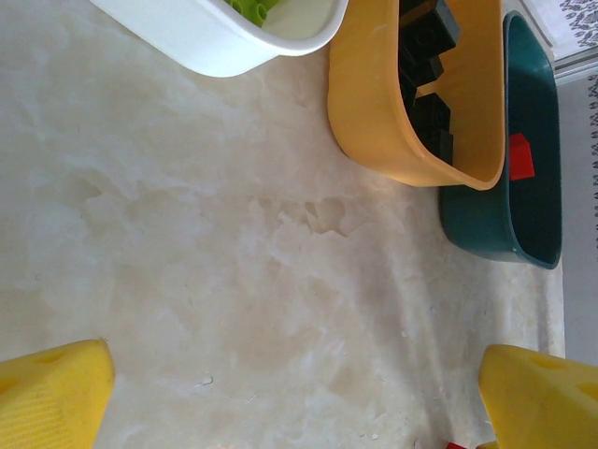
Q: Which has the lower depth value, the spot at 197,265 or the white tray @ 216,42?
(A) the white tray @ 216,42
(B) the spot at 197,265
A: (A)
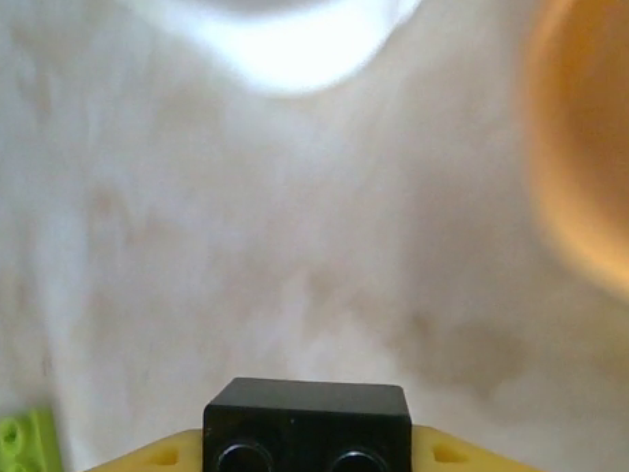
Q: Which has the lower depth value, the spot at 227,141 or the spot at 25,12?
(A) the spot at 25,12
(B) the spot at 227,141
A: (B)
